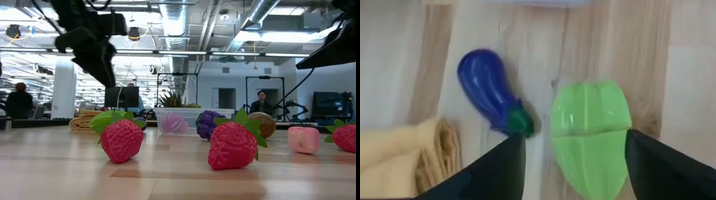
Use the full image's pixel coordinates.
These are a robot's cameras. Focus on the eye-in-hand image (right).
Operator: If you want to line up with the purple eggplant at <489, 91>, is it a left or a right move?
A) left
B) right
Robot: A) left
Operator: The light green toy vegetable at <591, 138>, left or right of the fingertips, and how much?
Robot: Right by 1.5 cm.
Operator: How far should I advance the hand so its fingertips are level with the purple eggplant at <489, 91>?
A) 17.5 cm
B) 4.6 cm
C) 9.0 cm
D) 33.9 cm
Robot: C) 9.0 cm
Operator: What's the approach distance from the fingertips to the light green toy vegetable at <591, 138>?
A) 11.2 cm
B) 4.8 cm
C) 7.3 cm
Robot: B) 4.8 cm
